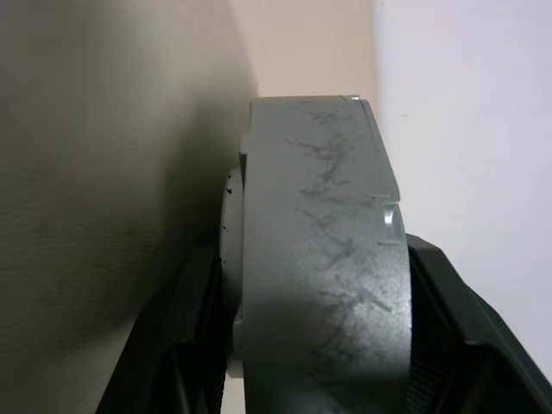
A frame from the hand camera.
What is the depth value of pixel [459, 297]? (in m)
~0.063 metres
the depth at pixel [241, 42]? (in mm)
~121 millimetres
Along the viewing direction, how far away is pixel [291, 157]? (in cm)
~7.2 centimetres
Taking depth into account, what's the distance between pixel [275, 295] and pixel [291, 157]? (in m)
~0.029 metres
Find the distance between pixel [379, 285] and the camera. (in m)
~0.061 metres
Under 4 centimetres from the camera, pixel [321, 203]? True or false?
false
